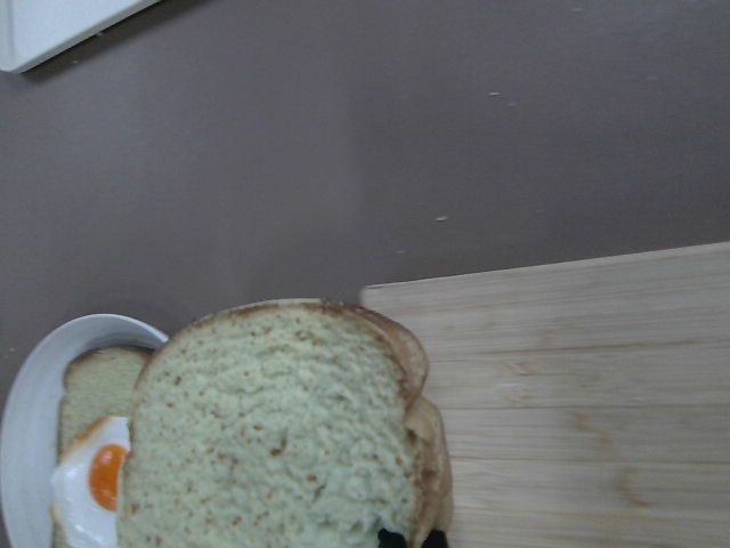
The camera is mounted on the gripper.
Q: From this vantage point, how far off is the plate at x=46, y=365?
A: The distance from the camera to the plate at x=46, y=365 is 37.0cm.
Q: At what distance from the camera does the spot at x=569, y=516 appear?
A: Along the camera's viewing axis, the spot at x=569, y=516 is 23.0cm out.
Q: What distance separates the spot at x=102, y=402 from the camera?
A: The distance between the lens and the spot at x=102, y=402 is 33.9cm.
Q: What is the depth value of the spot at x=327, y=437?
A: From the viewpoint of this photo, the spot at x=327, y=437 is 13.7cm away.
Q: does the spot at x=274, y=54 exceed 20cm in distance from the camera
True or false?
A: True.
Q: How far do you reckon the spot at x=102, y=402 is from the plate at x=46, y=365?
A: The direct distance between the spot at x=102, y=402 and the plate at x=46, y=365 works out to 6.5cm.
Q: Does the spot at x=86, y=526 sit beyond the 50cm mark from the camera? True or false?
A: False.
Q: Judging by depth only, is the spot at x=361, y=244 nearer to the viewer than the spot at x=463, y=435? True or false?
A: False.
